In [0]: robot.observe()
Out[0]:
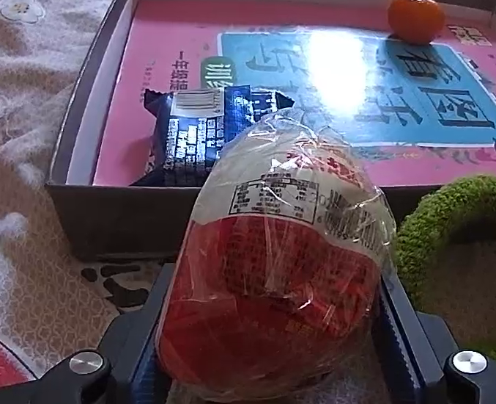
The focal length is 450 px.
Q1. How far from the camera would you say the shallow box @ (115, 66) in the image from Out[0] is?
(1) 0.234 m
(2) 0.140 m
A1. 1

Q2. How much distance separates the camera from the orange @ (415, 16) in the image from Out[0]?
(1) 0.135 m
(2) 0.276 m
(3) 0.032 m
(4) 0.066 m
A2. 2

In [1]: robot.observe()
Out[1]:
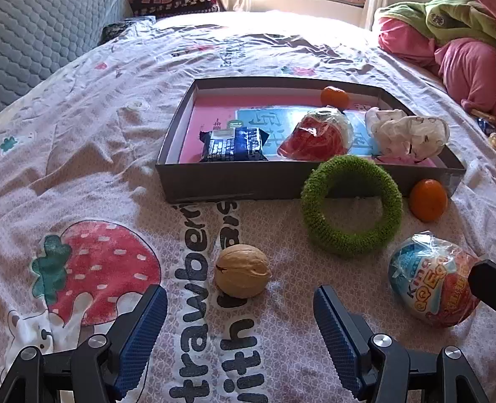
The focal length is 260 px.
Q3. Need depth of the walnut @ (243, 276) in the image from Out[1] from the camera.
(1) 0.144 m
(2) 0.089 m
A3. 1

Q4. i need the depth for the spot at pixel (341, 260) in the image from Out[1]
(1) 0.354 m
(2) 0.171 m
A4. 2

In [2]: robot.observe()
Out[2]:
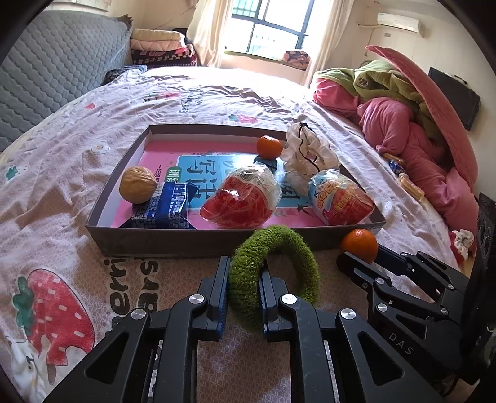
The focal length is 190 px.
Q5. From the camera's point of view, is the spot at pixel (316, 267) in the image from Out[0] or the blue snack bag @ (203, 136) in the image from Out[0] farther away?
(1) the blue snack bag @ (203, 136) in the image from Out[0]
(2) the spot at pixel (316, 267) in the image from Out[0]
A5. 1

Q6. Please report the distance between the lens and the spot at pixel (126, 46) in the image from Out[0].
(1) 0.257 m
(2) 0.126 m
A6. 1

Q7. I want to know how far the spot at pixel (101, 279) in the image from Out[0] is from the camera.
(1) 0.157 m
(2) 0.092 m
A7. 1

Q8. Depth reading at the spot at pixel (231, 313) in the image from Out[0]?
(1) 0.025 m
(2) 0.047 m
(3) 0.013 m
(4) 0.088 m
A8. 4

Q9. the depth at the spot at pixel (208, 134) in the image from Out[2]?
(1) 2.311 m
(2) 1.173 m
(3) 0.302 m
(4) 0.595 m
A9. 3

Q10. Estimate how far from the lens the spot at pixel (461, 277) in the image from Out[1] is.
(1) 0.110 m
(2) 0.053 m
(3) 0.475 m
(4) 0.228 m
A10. 1

